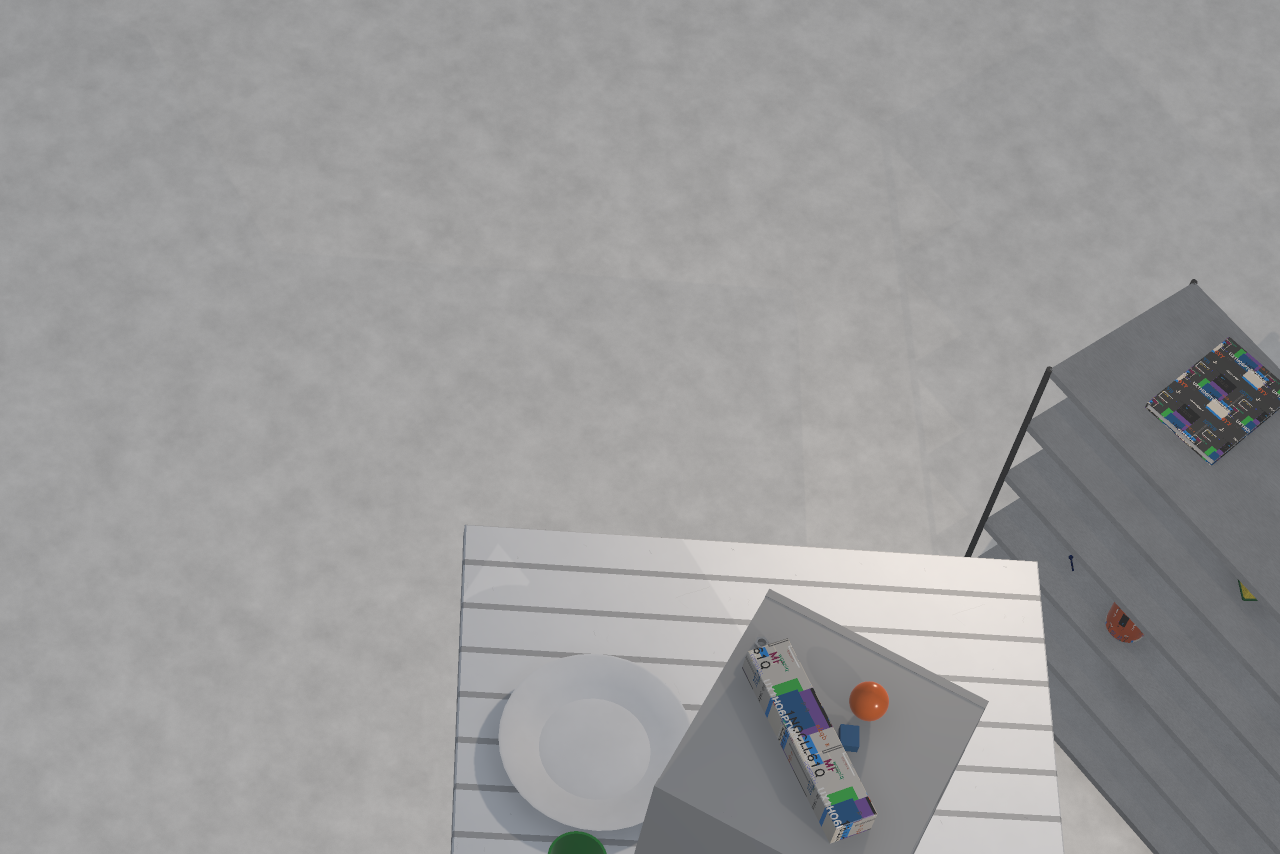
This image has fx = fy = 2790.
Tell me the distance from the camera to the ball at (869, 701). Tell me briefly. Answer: Estimated at 2.76 meters.
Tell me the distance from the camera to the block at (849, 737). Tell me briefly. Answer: Estimated at 2.76 meters.
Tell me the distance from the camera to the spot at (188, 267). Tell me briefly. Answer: Estimated at 4.52 meters.
